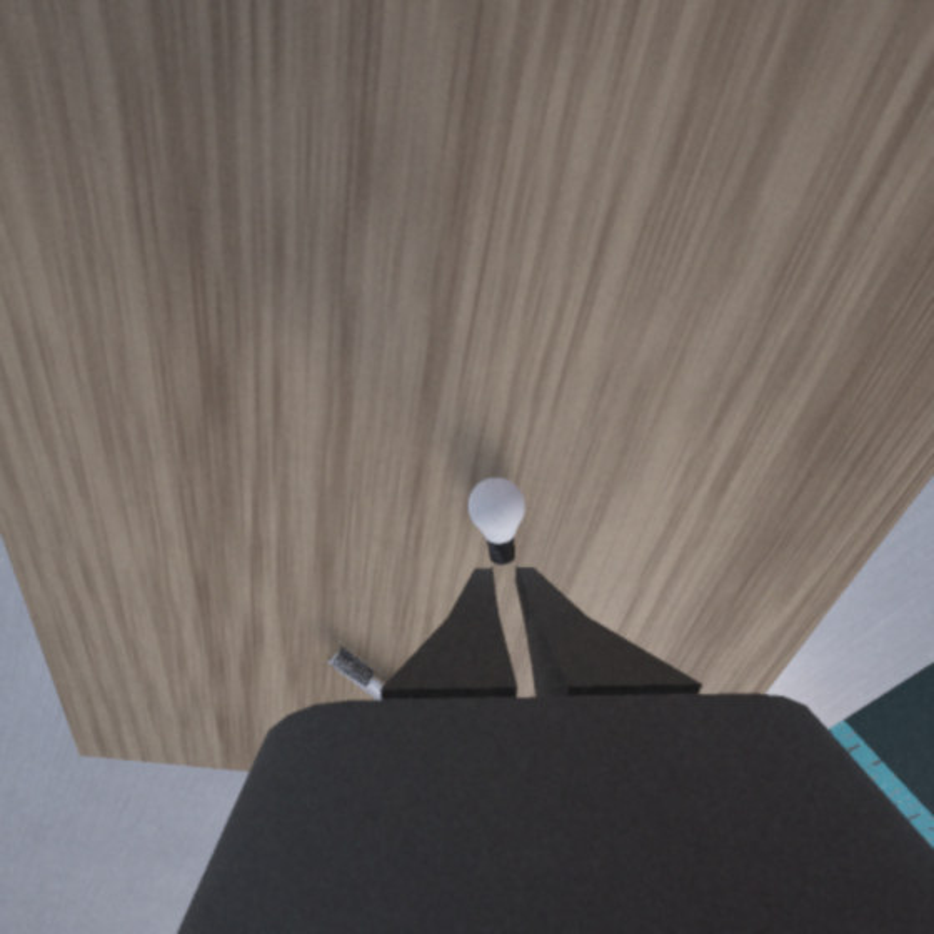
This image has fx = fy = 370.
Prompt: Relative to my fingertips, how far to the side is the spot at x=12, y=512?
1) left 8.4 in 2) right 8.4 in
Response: 1

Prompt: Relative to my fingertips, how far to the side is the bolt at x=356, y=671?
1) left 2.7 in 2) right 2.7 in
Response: 1

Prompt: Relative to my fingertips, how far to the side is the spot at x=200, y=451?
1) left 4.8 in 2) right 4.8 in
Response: 1

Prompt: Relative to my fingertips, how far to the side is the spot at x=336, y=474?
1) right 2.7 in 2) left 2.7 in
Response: 2

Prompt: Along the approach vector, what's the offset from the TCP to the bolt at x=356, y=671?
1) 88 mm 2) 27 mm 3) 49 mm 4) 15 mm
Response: 2

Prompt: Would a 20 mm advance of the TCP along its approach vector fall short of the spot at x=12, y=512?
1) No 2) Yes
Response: 2

